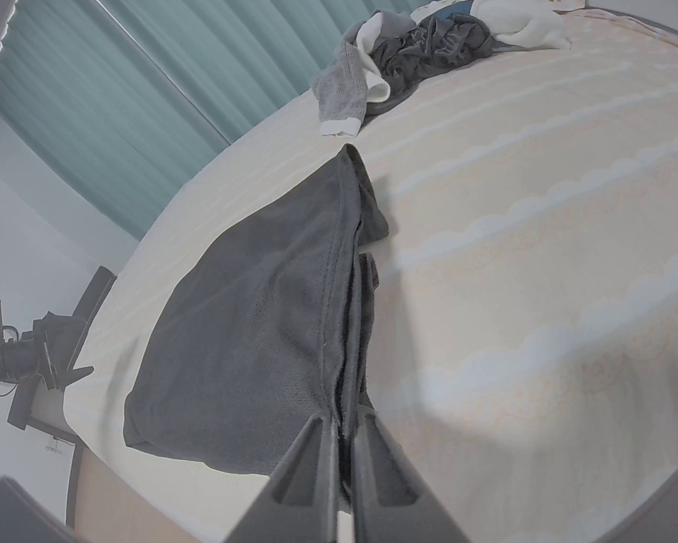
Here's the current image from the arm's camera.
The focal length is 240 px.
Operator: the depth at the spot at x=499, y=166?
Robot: About 15.2 centimeters
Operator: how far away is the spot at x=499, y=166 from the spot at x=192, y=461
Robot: About 31.2 centimeters
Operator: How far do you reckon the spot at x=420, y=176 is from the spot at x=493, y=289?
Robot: About 12.0 centimeters
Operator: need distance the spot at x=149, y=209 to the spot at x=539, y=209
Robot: About 268.6 centimeters
